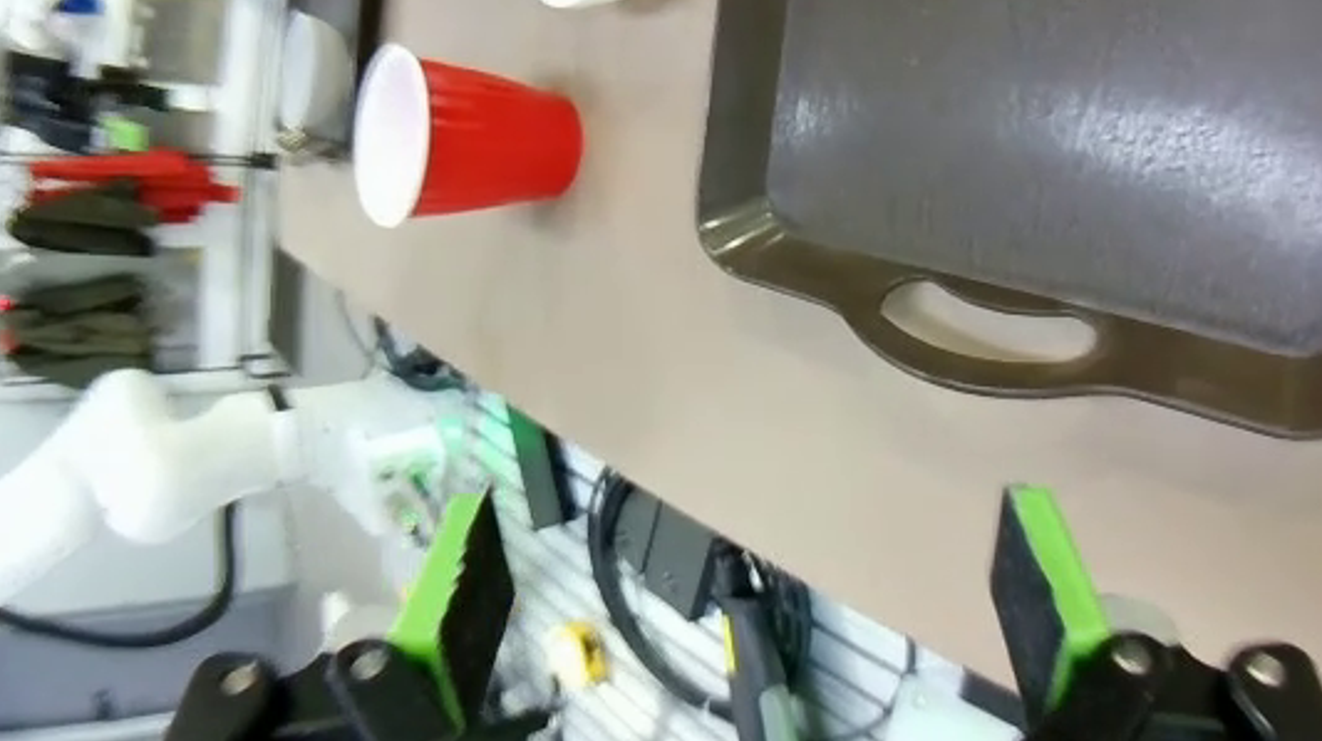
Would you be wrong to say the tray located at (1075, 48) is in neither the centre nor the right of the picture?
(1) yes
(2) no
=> (1) yes
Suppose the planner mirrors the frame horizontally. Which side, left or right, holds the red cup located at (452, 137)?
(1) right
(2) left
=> (1) right
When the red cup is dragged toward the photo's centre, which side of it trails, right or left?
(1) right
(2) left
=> (2) left
